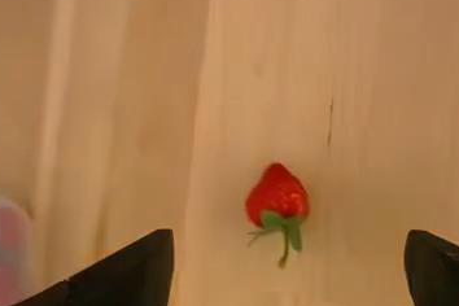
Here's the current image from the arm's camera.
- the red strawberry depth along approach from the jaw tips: 101 millimetres
